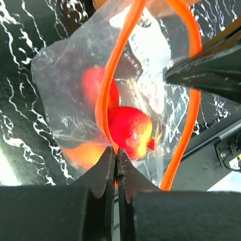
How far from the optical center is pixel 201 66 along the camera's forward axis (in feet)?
0.597

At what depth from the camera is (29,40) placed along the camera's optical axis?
38.1 centimetres

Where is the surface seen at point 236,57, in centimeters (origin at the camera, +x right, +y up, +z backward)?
(9.1, 5.0, -16.2)

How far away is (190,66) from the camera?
0.187 metres

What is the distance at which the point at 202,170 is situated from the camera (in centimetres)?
56.1

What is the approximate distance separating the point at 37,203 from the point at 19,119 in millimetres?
388

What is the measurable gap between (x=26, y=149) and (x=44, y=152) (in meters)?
0.034

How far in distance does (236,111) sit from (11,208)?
2.259 ft

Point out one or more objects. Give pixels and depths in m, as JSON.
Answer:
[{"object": "zipper", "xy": [196, 96], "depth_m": 0.228}]

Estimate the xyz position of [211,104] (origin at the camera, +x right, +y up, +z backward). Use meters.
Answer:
(0.253, 0.044, -0.571)

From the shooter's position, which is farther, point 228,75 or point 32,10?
point 32,10

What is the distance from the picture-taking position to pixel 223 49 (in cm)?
16.2

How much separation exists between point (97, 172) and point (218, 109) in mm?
570

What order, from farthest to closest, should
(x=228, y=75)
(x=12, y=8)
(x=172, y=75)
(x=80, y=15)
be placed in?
(x=80, y=15) → (x=12, y=8) → (x=172, y=75) → (x=228, y=75)

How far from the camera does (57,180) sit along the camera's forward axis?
409 millimetres

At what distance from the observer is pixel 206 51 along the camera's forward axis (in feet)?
0.585

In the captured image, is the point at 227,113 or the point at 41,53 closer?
the point at 41,53

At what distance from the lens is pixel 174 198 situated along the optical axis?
0.034 metres
